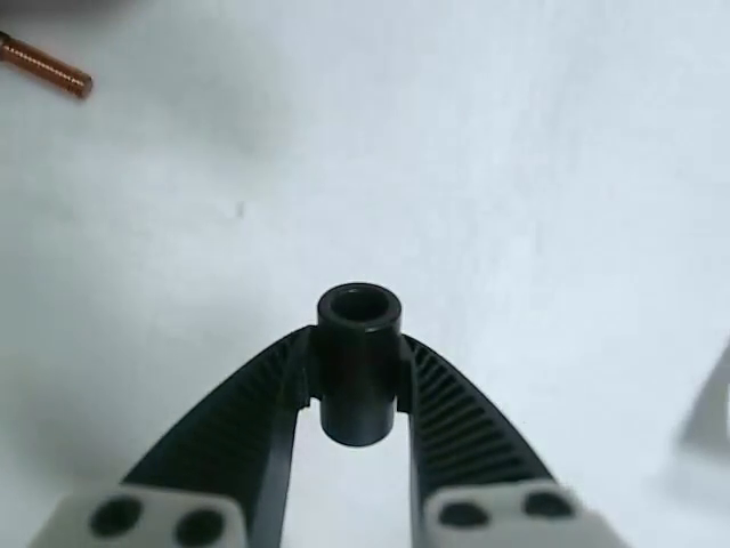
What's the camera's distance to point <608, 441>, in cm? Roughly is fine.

~24 cm

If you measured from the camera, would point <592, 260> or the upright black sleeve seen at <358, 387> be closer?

the upright black sleeve seen at <358, 387>

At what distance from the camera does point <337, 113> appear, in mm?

~189 mm

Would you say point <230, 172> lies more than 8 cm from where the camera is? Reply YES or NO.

YES

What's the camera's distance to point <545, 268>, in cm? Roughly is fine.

~21 cm

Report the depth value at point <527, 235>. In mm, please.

~205 mm

